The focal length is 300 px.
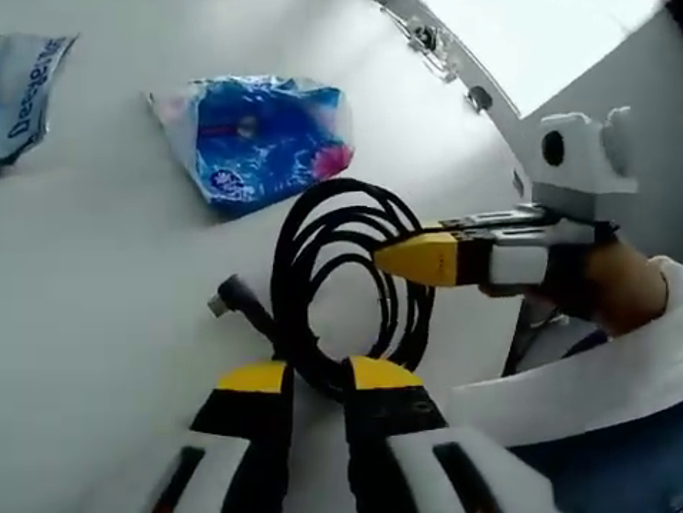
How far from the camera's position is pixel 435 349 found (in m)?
0.224

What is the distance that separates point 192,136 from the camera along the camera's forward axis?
0.409 ft

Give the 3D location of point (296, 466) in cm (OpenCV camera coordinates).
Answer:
(-2.0, 10.4, 12.1)

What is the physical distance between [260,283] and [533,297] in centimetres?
17.0

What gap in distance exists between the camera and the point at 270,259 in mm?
162

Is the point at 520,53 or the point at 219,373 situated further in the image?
the point at 520,53

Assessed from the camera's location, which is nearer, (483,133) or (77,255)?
(77,255)

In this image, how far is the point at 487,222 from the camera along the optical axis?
18.0 cm

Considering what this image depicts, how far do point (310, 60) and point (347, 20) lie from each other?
1.137 feet

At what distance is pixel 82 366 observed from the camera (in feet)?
0.261

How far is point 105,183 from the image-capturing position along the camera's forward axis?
11.1cm

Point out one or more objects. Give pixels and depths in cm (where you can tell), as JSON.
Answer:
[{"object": "coiled black cable", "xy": [339, 273]}, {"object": "blue tissue pack", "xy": [260, 137], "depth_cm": 17.9}, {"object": "white table", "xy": [67, 316], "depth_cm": 8.2}]

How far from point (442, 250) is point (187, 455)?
14.4 centimetres

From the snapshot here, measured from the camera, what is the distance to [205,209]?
0.146 metres

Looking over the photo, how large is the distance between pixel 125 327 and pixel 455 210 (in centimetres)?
36.1

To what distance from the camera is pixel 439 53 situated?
122.4 cm

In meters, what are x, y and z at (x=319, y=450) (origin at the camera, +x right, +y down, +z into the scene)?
(-0.009, 0.101, 0.132)
